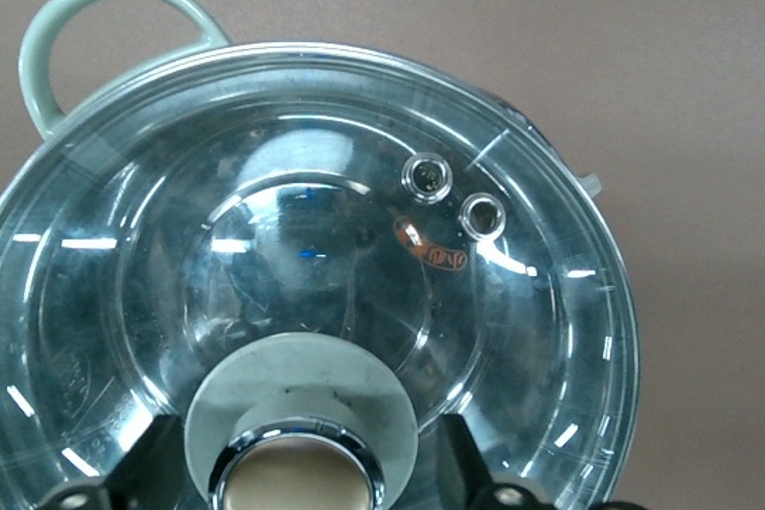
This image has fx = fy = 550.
- pre-approach gripper alignment for the lid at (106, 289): Left: 8.3 cm / up: 3.4 cm
- the lid forward offset from the fingertips along the gripper's pointing direction: 5.2 cm
- left-right and up-down from the gripper axis to the round knob: Left: 0.1 cm / down: 0.5 cm
